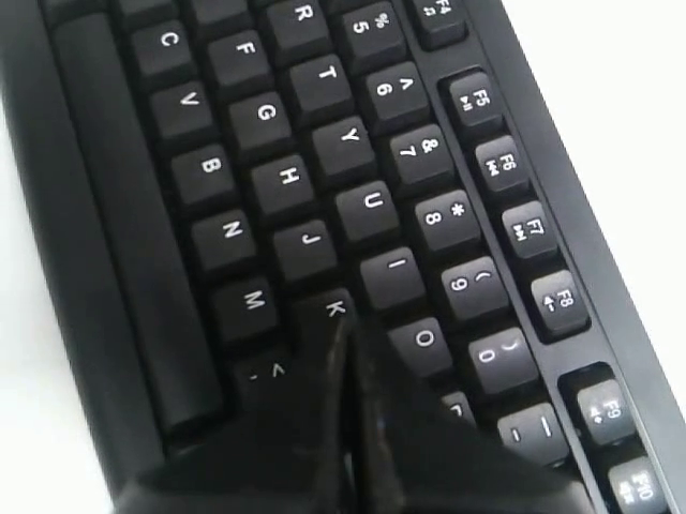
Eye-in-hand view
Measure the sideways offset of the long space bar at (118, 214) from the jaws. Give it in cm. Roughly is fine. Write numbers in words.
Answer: six centimetres left
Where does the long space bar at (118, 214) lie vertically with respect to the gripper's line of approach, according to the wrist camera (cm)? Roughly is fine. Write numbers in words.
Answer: three centimetres up
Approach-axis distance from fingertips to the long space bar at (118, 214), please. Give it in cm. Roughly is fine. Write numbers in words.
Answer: three centimetres
